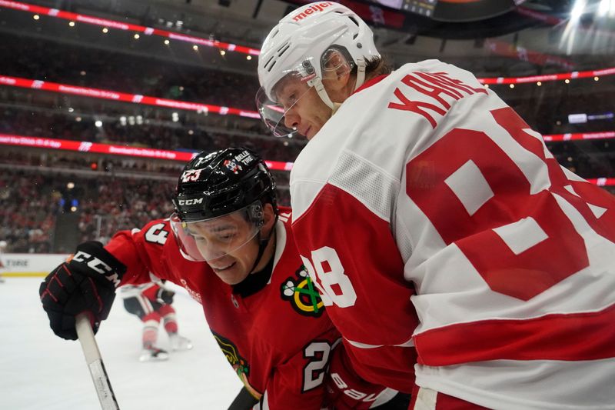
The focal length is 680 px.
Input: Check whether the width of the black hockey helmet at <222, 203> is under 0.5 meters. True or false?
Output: true
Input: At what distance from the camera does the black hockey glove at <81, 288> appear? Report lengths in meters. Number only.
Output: 1.53
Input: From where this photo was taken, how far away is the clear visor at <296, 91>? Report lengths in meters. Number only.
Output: 1.30
